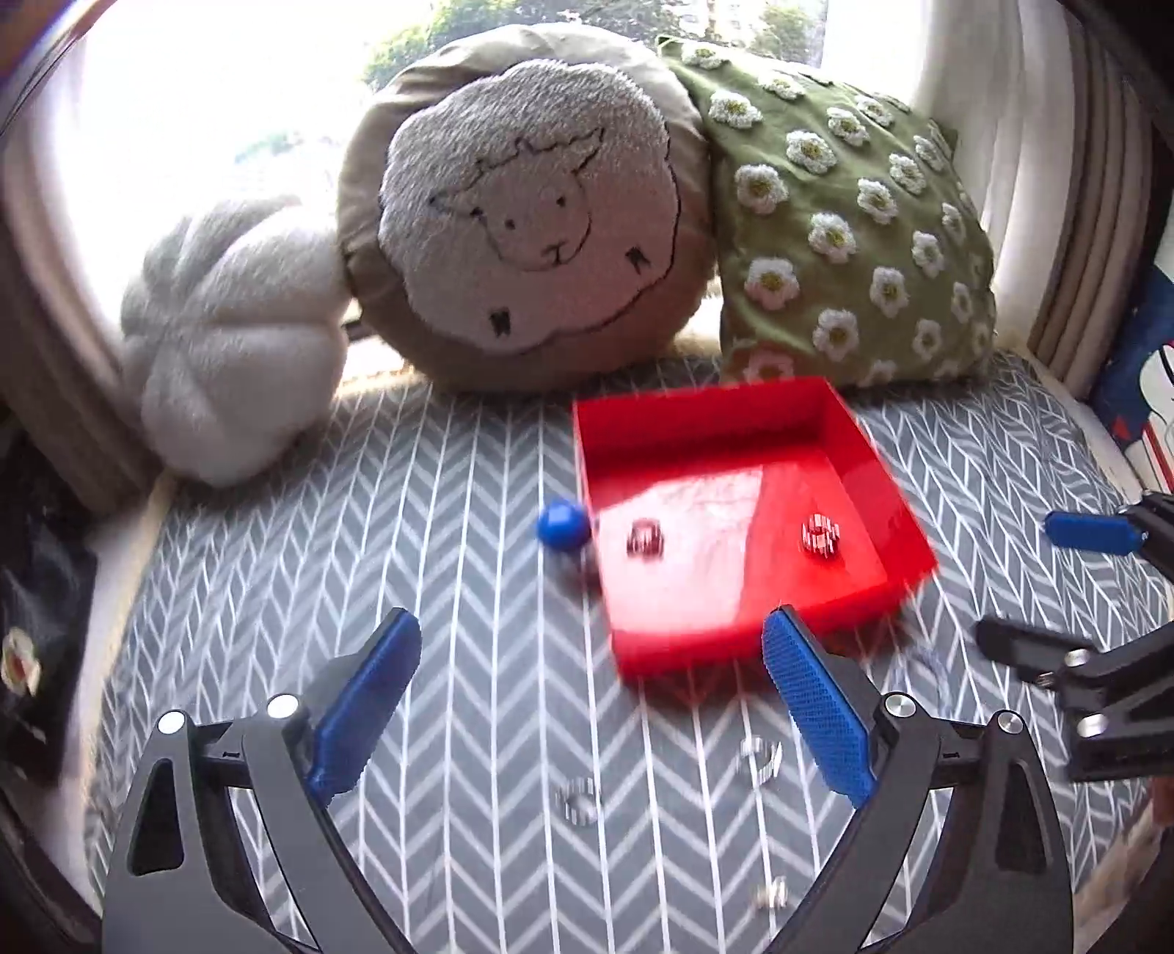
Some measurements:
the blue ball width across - 3.2 cm
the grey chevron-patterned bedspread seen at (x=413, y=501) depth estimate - 34.1 cm
